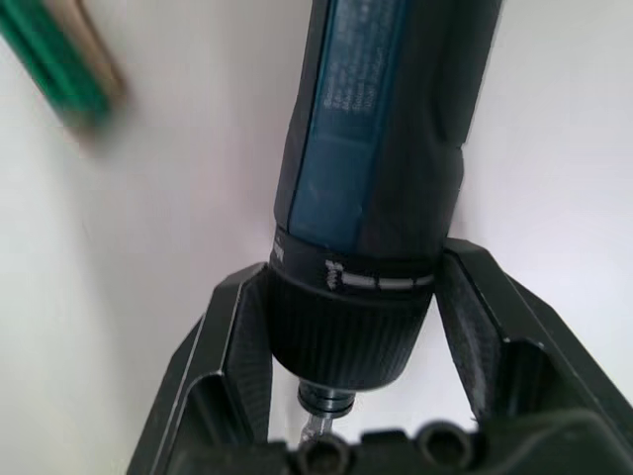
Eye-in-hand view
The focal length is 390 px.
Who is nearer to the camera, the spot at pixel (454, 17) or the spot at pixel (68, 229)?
The spot at pixel (454, 17)
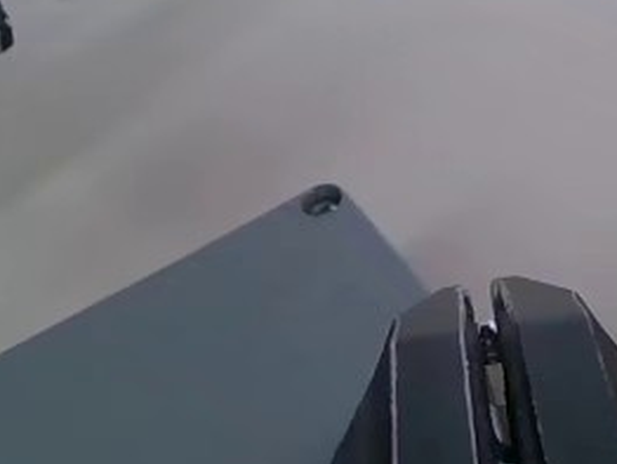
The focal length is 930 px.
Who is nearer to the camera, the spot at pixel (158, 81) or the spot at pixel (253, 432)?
The spot at pixel (253, 432)
